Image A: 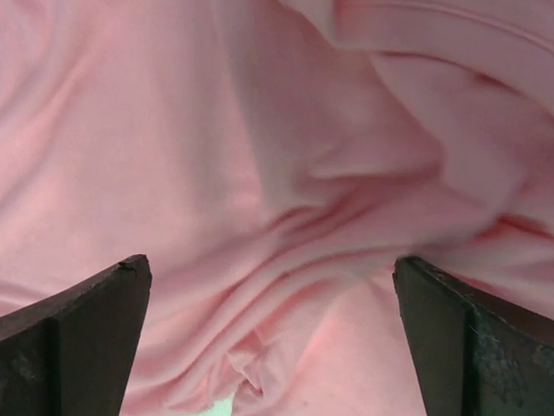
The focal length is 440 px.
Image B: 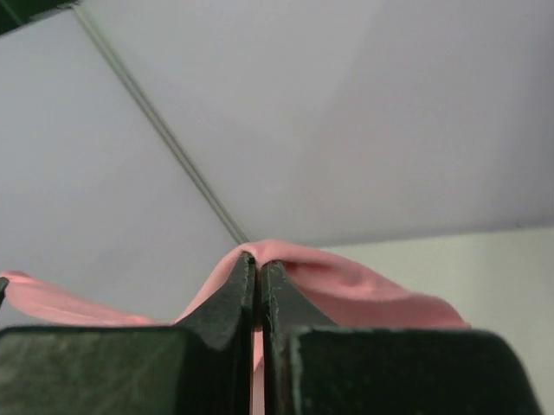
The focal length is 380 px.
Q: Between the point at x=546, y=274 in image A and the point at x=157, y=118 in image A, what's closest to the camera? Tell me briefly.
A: Should be the point at x=546, y=274 in image A.
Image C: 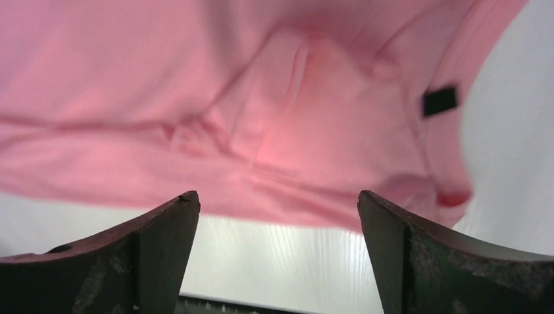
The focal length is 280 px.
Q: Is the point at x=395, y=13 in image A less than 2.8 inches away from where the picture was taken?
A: No.
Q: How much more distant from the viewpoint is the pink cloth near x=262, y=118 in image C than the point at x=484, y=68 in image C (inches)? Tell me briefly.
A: The pink cloth near x=262, y=118 in image C is farther by 2.1 inches.
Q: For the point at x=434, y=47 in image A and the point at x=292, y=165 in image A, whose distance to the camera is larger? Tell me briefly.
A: The point at x=292, y=165 in image A is the farther one.
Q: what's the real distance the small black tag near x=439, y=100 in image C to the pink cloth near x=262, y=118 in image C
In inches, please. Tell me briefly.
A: Around 4.9 inches, point to point.
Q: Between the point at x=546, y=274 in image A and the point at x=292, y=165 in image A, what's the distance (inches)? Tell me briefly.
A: 3.8 inches or so.
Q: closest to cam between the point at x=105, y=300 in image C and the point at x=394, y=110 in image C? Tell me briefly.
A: Should be the point at x=105, y=300 in image C.
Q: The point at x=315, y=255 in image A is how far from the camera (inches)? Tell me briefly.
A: Looks like 7.0 inches.
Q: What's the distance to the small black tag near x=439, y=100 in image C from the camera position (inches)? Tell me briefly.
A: Somewhere near 7.2 inches.
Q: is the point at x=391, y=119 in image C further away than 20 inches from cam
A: No.
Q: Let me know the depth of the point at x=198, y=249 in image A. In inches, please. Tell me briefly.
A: It's roughly 7.8 inches from the lens.
